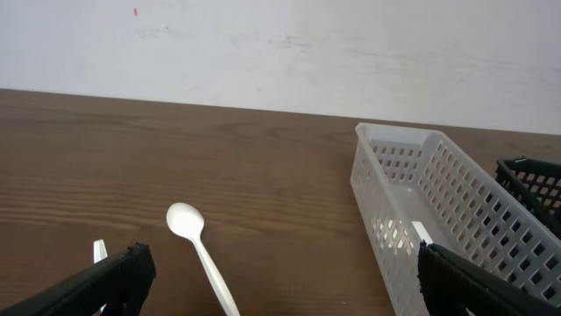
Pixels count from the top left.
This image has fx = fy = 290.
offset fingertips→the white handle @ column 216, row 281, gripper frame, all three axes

left by 0.063 m, down by 0.149 m, forward by 0.118 m

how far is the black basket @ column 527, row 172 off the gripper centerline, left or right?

right by 0.316 m

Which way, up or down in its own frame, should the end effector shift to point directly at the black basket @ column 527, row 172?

down

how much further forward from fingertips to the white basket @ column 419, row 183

approx. 0.290 m

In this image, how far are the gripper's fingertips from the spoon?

approx. 0.254 m

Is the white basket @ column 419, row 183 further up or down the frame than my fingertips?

up

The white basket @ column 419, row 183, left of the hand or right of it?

right

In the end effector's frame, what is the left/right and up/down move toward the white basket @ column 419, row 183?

right by 0.199 m, down by 0.144 m

